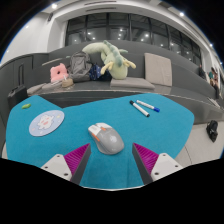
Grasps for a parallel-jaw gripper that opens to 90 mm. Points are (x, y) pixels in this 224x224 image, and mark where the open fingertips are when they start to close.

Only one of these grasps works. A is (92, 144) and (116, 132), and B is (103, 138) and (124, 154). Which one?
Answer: A

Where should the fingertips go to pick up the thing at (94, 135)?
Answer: [[100, 153], [122, 136]]

